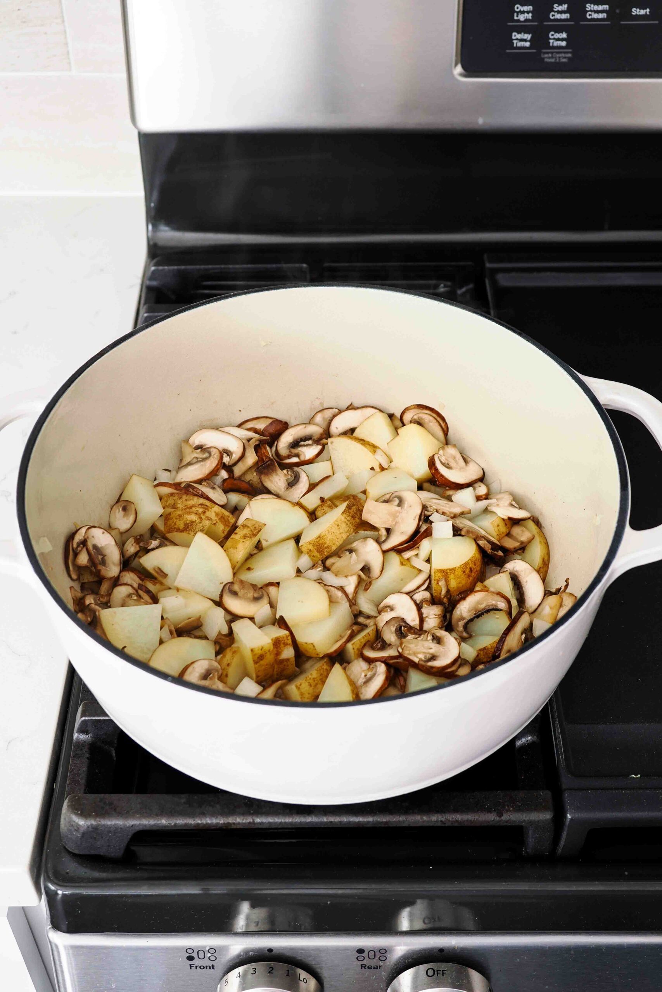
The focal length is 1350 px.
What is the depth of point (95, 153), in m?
1.034
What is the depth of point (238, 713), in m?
0.557
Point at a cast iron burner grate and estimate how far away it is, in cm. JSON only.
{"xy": [203, 810], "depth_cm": 64.1}
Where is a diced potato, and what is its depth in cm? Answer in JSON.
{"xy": [254, 650], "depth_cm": 67.7}
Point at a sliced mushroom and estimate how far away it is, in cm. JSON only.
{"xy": [403, 518], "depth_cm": 76.5}
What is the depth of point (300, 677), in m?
0.674
